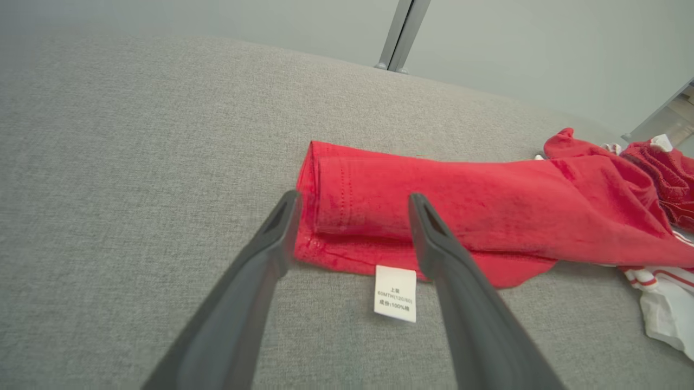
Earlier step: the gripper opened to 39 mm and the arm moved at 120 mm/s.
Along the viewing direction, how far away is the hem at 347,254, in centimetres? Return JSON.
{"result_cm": 16.6}
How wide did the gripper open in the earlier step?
The gripper opened to 39 mm.
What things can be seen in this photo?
A red garment with a white tag, some red and white fabric, a grey surface, pale panels behind it and two dark gripper fingers are in view.
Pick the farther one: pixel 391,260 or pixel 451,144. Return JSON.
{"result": "pixel 451,144"}
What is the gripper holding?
Nothing, its fingers are open
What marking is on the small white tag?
It has dark printed text on it, including "100%".
